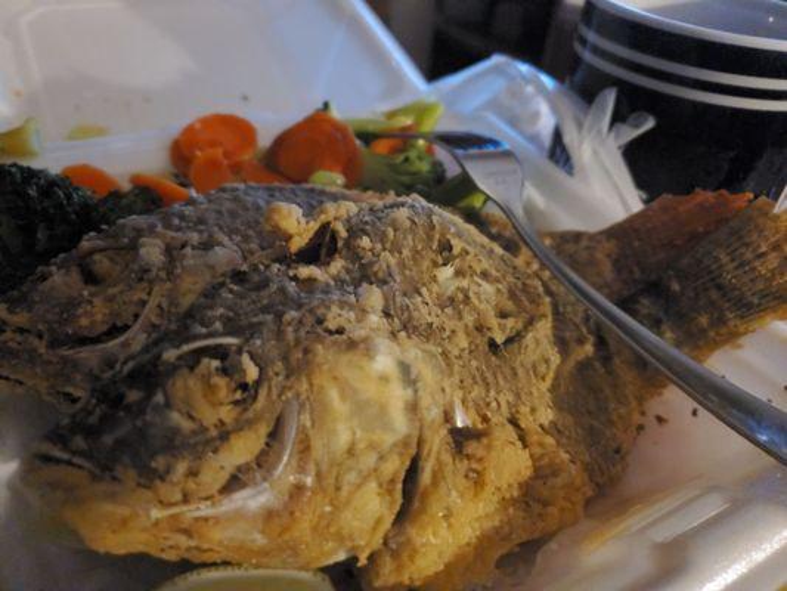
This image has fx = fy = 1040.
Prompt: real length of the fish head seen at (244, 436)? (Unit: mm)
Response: About 78 millimetres.

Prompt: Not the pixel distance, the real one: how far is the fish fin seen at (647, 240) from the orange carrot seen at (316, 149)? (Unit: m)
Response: About 0.124 metres.

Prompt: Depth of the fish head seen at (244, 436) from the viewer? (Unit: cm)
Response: About 19.7 centimetres.

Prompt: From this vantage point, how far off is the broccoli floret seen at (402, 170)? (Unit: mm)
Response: About 371 millimetres.

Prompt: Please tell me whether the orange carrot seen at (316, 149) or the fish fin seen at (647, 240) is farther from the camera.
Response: The orange carrot.

